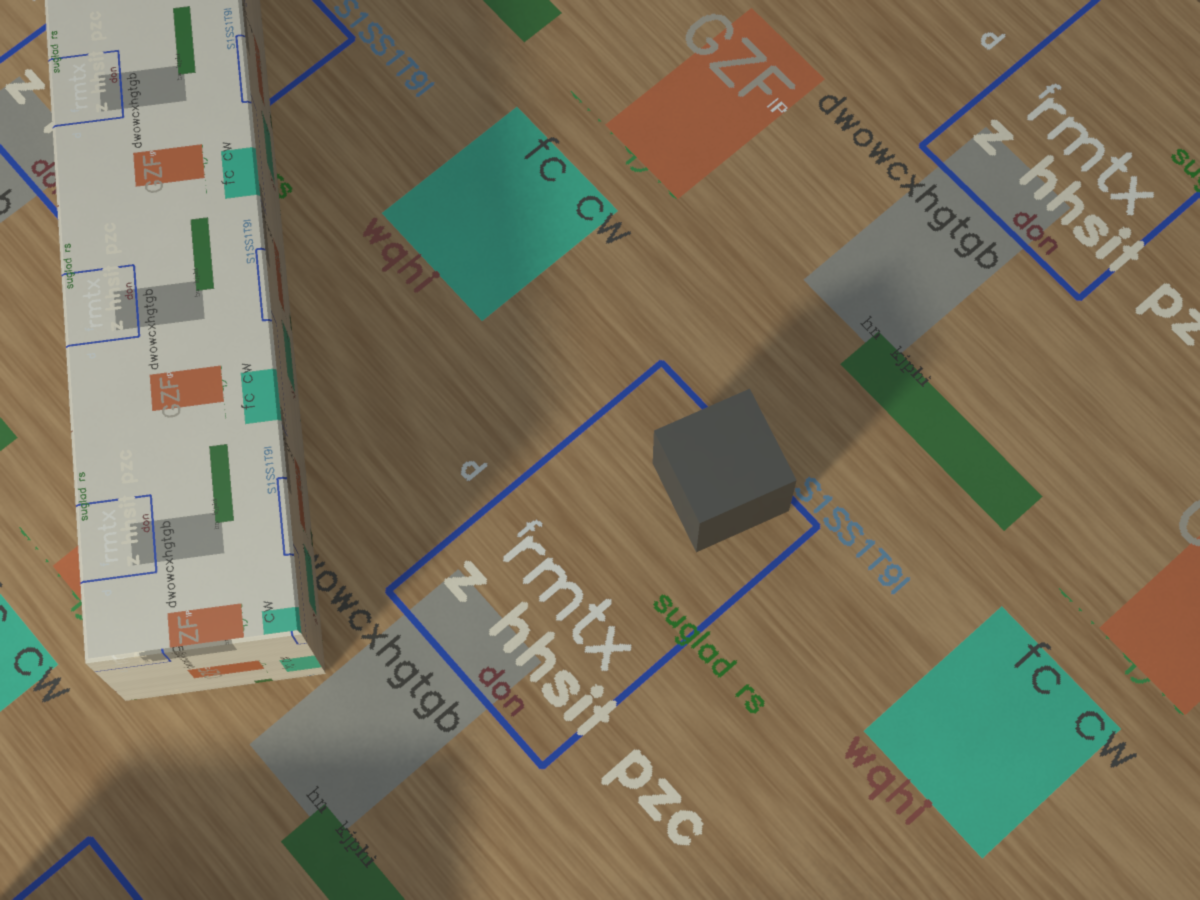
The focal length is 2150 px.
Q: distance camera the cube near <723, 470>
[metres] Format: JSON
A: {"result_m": 0.502}
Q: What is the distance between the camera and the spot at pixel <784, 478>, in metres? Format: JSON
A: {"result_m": 0.501}
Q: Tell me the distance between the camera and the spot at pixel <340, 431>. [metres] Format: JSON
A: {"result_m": 0.532}
